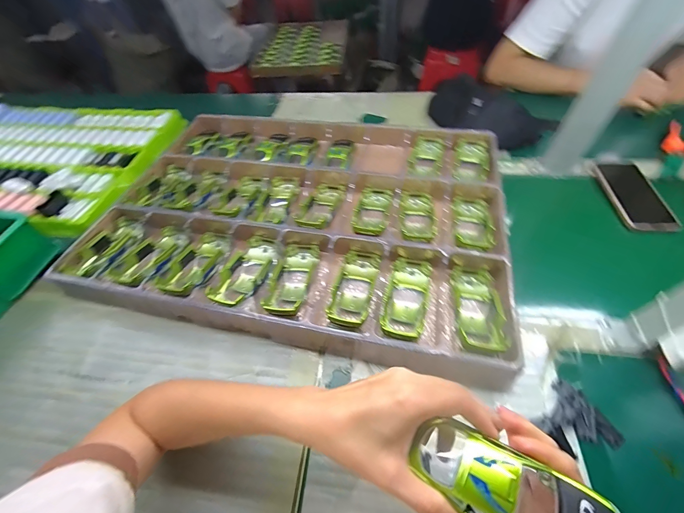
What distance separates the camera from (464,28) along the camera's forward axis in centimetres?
152.3

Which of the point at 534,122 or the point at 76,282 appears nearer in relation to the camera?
the point at 76,282

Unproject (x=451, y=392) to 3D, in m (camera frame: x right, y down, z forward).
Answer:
(0.075, 0.094, 0.201)

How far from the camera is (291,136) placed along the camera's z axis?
0.630 m

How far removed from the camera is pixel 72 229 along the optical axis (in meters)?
0.531

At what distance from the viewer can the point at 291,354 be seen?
381mm

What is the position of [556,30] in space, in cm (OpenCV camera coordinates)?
(49.5, -52.2, 67.7)

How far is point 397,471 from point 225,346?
0.941ft

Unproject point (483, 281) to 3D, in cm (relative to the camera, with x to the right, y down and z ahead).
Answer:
(20.0, 3.5, 41.3)

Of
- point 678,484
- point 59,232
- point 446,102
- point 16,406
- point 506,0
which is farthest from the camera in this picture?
point 506,0

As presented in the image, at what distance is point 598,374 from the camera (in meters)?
0.401

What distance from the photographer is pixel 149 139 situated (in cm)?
68.6

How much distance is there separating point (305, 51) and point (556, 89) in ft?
4.368

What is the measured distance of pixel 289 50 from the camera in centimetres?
159.5

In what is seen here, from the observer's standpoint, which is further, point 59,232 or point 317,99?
point 317,99

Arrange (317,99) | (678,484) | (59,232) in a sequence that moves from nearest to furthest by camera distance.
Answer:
(678,484), (59,232), (317,99)

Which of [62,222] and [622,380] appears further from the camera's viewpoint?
[62,222]

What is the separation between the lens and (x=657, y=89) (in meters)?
0.638

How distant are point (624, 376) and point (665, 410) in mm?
47

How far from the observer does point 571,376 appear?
0.348m

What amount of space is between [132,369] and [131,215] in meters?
0.275

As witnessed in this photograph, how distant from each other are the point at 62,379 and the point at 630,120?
45.20 inches

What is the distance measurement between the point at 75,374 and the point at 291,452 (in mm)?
303
